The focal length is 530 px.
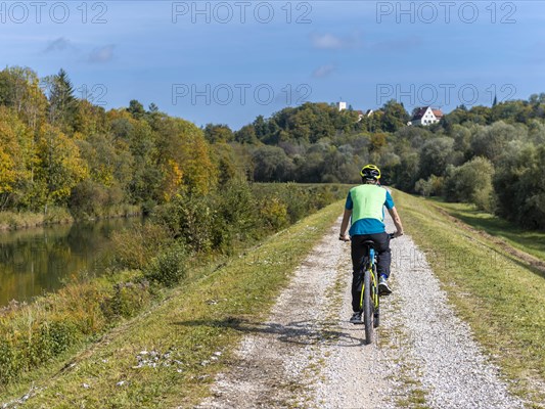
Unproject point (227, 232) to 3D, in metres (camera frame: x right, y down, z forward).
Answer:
(-1.87, 1.17, 22.23)

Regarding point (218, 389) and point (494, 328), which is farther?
point (494, 328)

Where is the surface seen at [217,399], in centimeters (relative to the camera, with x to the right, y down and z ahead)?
(-60, 211, 578)

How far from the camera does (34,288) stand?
2280 cm

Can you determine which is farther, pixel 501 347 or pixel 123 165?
pixel 123 165

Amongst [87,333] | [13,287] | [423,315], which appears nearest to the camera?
[423,315]

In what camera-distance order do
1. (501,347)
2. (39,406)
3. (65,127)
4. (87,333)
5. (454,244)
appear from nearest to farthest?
1. (39,406)
2. (501,347)
3. (87,333)
4. (454,244)
5. (65,127)

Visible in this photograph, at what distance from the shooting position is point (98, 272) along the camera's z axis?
23086mm

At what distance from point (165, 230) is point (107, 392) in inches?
682

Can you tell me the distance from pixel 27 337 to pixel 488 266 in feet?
39.7

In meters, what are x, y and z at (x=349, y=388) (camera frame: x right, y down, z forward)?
(0.87, 2.09, 6.09)

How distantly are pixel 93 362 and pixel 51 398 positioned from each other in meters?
1.22

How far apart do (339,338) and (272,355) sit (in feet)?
4.16

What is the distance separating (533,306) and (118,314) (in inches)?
371

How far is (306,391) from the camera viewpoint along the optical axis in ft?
19.7

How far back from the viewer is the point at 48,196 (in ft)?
188

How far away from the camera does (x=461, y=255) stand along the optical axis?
17131 mm

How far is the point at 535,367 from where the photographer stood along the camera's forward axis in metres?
6.67

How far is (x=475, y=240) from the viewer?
28604 mm

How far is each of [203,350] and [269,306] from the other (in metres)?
2.92

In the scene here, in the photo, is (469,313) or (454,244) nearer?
(469,313)

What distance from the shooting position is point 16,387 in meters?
8.40

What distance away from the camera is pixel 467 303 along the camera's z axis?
10.4 metres
